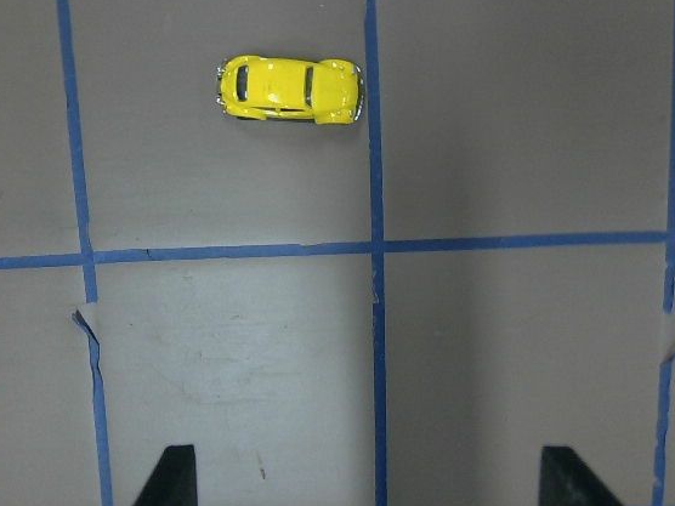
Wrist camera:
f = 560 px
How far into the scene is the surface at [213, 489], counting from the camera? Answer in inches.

19.3 inches

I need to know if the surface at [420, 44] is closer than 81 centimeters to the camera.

Yes

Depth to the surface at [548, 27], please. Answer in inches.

17.5 inches

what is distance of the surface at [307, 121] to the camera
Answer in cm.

44.9 centimeters

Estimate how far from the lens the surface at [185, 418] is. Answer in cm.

48.3 centimeters

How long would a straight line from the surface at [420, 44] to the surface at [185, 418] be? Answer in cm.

36.7 centimeters

